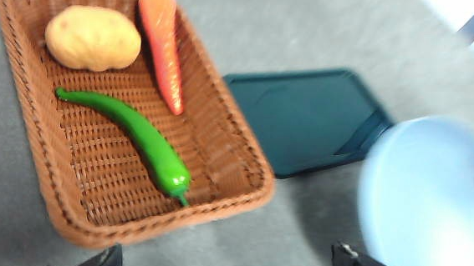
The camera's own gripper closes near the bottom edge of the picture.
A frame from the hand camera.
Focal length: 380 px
how much do i slide the jaws over and up or down so they're lined up on the carrot at pixel (163, 48)
(in mm) Count right and up as positive.
Answer: (-71, +60)
Relative to my gripper, is the pepper at pixel (135, 133) on the left or the right?
Answer: left
remaining end effector advance to the potato at pixel (91, 37) (mm)?
Answer: 278
Move the jaws to point at the potato at pixel (91, 37): how far each way (mm)? Positive means right and up.
Answer: (-133, +72)
How much left-right adjustment before the fingers are lined up with the basket at pixel (48, 170) (mm)? Positive means right.
Answer: -134
Camera-to-basket at pixel (48, 170) range (mm)?
Answer: 284
